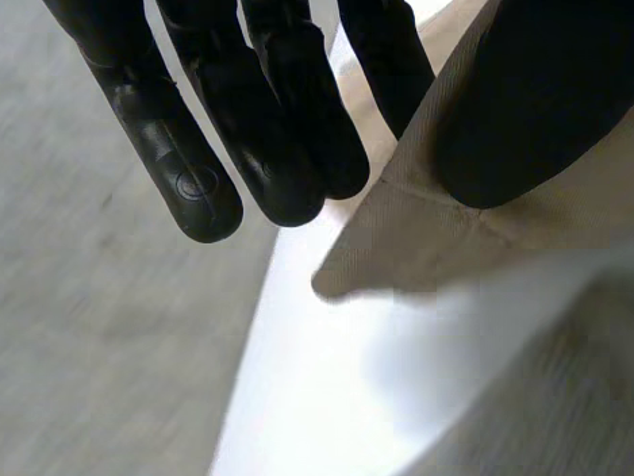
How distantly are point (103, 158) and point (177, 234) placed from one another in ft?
0.335

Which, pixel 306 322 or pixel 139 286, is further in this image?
pixel 139 286

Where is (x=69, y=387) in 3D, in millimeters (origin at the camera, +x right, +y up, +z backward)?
(-202, -122, -447)

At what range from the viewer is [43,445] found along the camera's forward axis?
1.397 feet

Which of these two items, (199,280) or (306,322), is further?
(199,280)

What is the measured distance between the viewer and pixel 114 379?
1.515 feet

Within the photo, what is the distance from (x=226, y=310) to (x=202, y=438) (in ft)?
0.386

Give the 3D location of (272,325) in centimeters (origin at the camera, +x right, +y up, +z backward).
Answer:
(-3.7, -7.3, -44.9)

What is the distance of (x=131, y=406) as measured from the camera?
460 mm

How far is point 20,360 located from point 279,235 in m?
0.255

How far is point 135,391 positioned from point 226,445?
0.300 ft

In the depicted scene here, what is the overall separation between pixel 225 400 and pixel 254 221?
184 mm

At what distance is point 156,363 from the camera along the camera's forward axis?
47.9 cm

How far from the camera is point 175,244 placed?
1.724 ft

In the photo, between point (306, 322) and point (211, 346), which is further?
point (211, 346)

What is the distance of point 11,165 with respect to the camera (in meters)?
0.491

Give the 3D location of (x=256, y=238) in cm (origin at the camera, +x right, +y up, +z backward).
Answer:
(-6.3, -0.1, -56.2)

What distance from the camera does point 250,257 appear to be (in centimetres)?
55.1

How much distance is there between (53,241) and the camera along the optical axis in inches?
18.96

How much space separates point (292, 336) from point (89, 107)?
33.0 cm

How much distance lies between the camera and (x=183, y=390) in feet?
1.575
